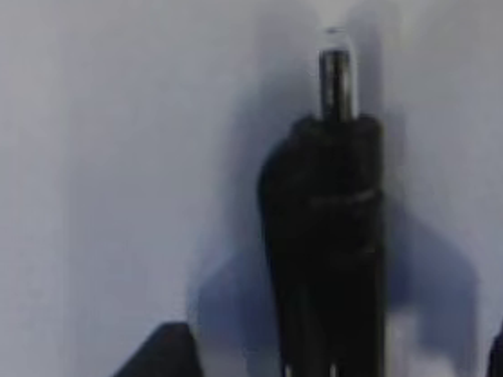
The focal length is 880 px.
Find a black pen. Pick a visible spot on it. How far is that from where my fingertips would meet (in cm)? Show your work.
Where the fingertips would meet: pixel (339, 346), depth ≈ 12.1 cm
Black pen: pixel (321, 199), depth ≈ 10.7 cm
Forward = object depth − fingertip depth = 10.7 − 12.1 = -1.4 cm
Right of the fingertips ≈ -0.2 cm
Down from the fingertips ≈ -2.1 cm
Total distance = √(forward² + right² + down²) = √((-1.4)² + (-0.2)² + (-2.1)²) = 2.5 cm
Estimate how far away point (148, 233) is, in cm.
11.7
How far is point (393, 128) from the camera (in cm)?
11.3
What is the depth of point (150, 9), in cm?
10.7
